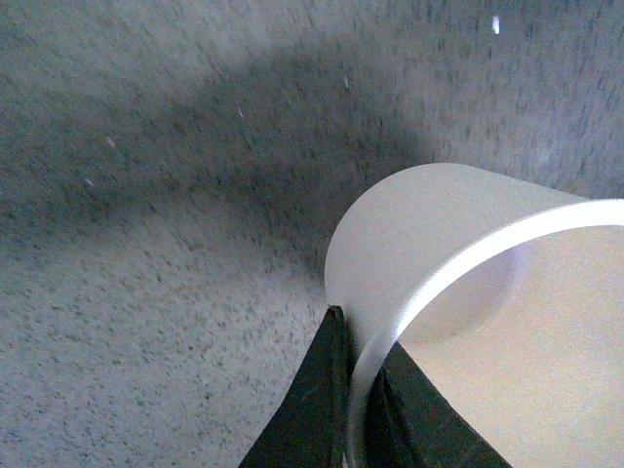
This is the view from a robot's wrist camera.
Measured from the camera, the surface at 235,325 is 20 cm away.
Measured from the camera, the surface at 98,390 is 20 cm away.
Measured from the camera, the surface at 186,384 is 20 cm away.
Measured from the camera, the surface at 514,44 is 18 cm away.
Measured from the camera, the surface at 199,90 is 18 cm away.
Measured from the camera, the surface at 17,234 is 19 cm away.
